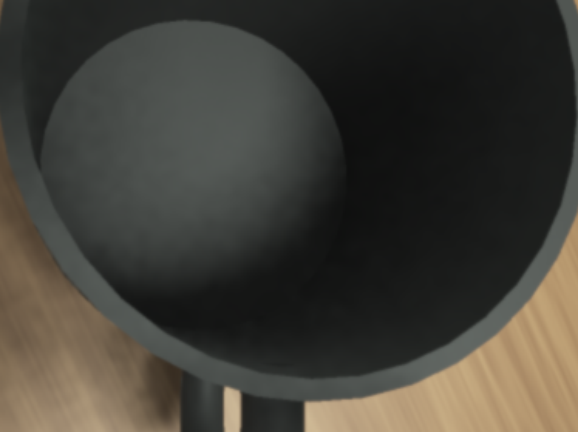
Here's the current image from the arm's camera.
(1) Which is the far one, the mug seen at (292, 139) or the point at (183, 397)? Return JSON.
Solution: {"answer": "mug seen at (292, 139)"}
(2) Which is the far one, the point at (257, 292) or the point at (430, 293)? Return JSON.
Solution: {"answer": "point at (257, 292)"}
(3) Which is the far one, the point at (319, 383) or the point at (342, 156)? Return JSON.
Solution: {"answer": "point at (342, 156)"}
